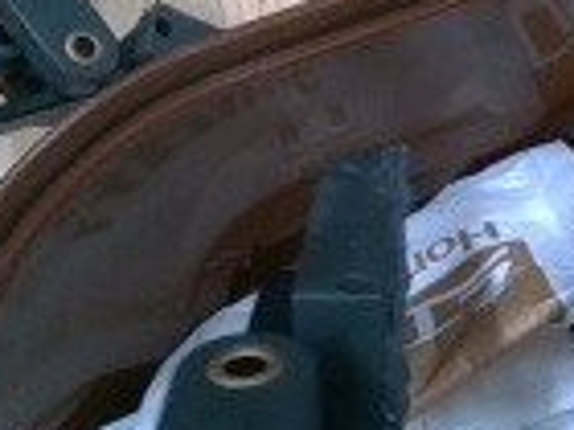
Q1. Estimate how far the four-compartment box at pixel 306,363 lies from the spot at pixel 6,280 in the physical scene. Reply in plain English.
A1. I'd need a view that shows the four-compartment box, and this one doesn't.

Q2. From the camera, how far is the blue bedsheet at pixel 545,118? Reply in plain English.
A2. I can't tell, because I don't see any blue bedsheet.

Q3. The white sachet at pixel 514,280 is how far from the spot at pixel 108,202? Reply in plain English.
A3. Around 0.047 m.

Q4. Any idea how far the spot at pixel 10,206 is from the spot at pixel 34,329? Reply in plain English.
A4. Around 0.014 m, point to point.

